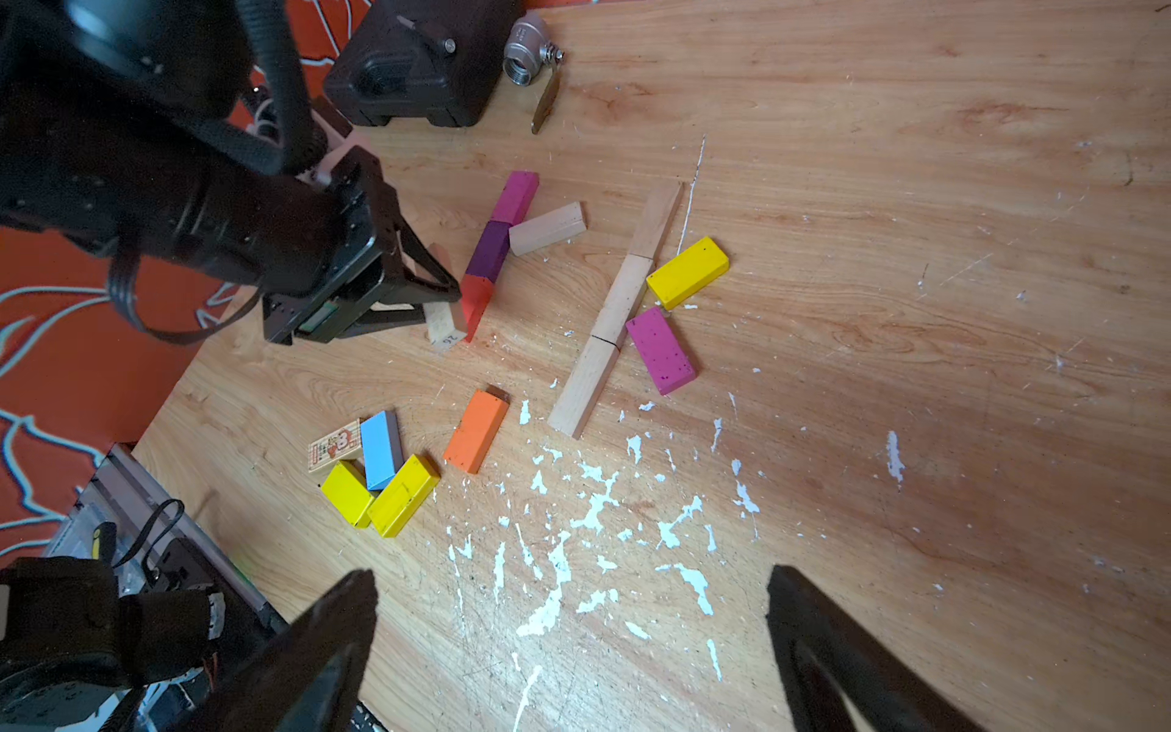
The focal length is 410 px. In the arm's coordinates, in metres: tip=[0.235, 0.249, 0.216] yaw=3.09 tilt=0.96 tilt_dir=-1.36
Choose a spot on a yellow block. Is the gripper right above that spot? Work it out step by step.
Yellow block: pixel (688, 272)
Spot straight below the gripper: (682, 576)
Error right in the image ≈ 0.029 m
Error up in the image ≈ 0.204 m
Image right, in the arm's axes = (cos(yaw), sin(yaw)) = (cos(3.09), sin(3.09)) = (-0.999, 0.052)
Image up, in the arm's axes = (-sin(yaw), cos(yaw)) = (-0.052, -0.999)
Move = error right × image right + error up × image up = 0.029 × (-0.999, 0.052) + 0.204 × (-0.052, -0.999) = (-0.040, -0.202) m
Goal = tip + move = (0.235, 0.249) + (-0.040, -0.202) = (0.195, 0.047) m
Length of the move = √((-0.040)² + (-0.202)²) = 0.206 m
Lined up (within 0.02 m)? 0.206 ≥ 0.02, so no
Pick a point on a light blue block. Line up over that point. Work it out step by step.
Light blue block: pixel (380, 450)
Spot straight below the gripper: (682, 576)
Error right in the image ≈ -0.251 m
Error up in the image ≈ 0.092 m
Image right, in the arm's axes = (cos(yaw), sin(yaw)) = (cos(3.09), sin(3.09)) = (-0.999, 0.052)
Image up, in the arm's axes = (-sin(yaw), cos(yaw)) = (-0.052, -0.999)
Move = error right × image right + error up × image up = -0.251 × (-0.999, 0.052) + 0.092 × (-0.052, -0.999) = (0.246, -0.105) m
Goal = tip + move = (0.235, 0.249) + (0.246, -0.105) = (0.481, 0.144) m
Length of the move = √(0.246² + (-0.105)²) = 0.267 m
Lined up before moving (within 0.02 m)? 0.267 ≥ 0.02, so no
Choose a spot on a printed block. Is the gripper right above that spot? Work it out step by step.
Printed block: pixel (333, 447)
Spot straight below the gripper: (682, 576)
Error right in the image ≈ -0.307 m
Error up in the image ≈ 0.098 m
Image right, in the arm's axes = (cos(yaw), sin(yaw)) = (cos(3.09), sin(3.09)) = (-0.999, 0.052)
Image up, in the arm's axes = (-sin(yaw), cos(yaw)) = (-0.052, -0.999)
Move = error right × image right + error up × image up = -0.307 × (-0.999, 0.052) + 0.098 × (-0.052, -0.999) = (0.302, -0.114) m
Goal = tip + move = (0.235, 0.249) + (0.302, -0.114) = (0.537, 0.135) m
Length of the move = √(0.302² + (-0.114)²) = 0.323 m
Lined up (within 0.02 m)? 0.323 ≥ 0.02, so no
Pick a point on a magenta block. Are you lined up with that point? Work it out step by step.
Magenta block: pixel (662, 351)
Spot straight below the gripper: (682, 576)
Error right in the image ≈ 0.003 m
Error up in the image ≈ 0.142 m
Image right, in the arm's axes = (cos(yaw), sin(yaw)) = (cos(3.09), sin(3.09)) = (-0.999, 0.052)
Image up, in the arm's axes = (-sin(yaw), cos(yaw)) = (-0.052, -0.999)
Move = error right × image right + error up × image up = 0.003 × (-0.999, 0.052) + 0.142 × (-0.052, -0.999) = (-0.010, -0.142) m
Goal = tip + move = (0.235, 0.249) + (-0.010, -0.142) = (0.225, 0.107) m
Length of the move = √((-0.010)² + (-0.142)²) = 0.142 m
Lined up (within 0.02 m)? 0.142 ≥ 0.02, so no
